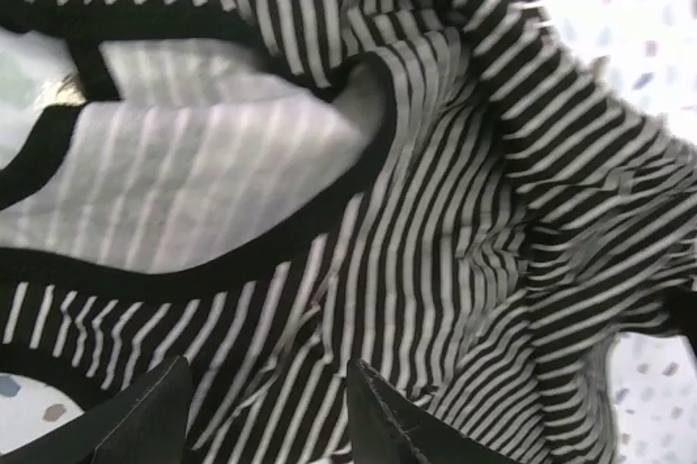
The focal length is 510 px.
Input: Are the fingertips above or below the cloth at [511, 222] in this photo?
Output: Below
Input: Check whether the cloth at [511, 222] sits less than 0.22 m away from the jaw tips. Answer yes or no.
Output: Yes
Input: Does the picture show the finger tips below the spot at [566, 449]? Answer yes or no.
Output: No
